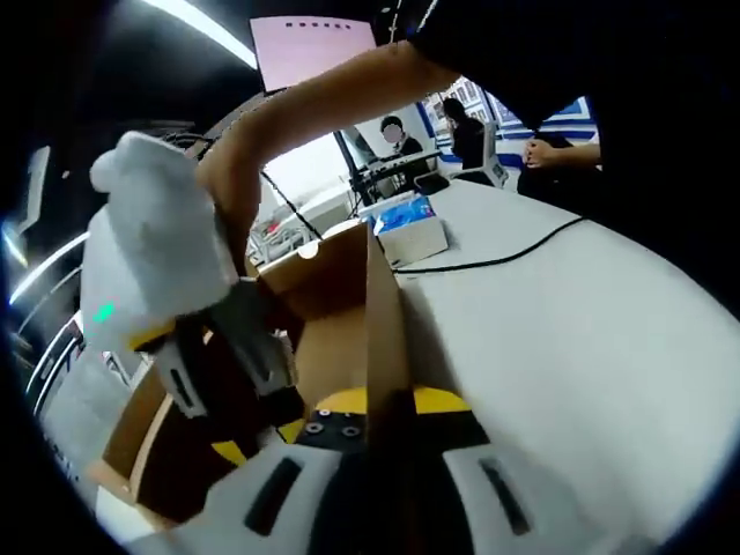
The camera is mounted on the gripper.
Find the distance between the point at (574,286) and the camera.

Roughly 17.4 centimetres from the viewpoint.

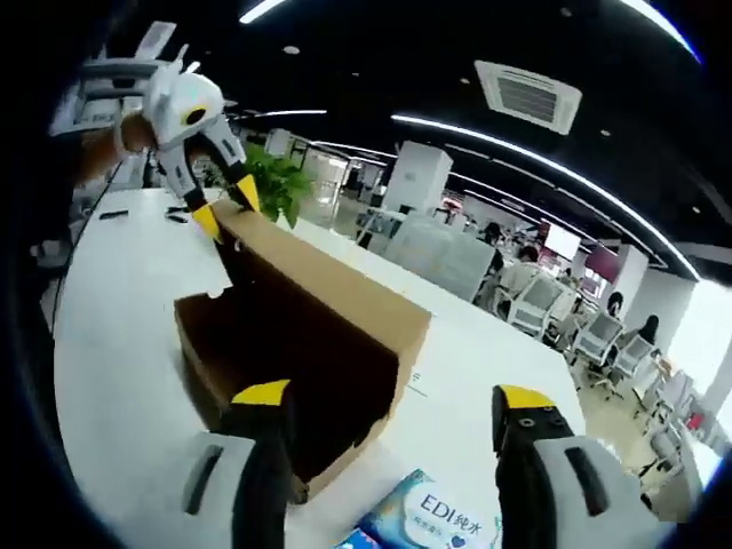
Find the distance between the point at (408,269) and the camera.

Roughly 108.9 centimetres from the viewpoint.

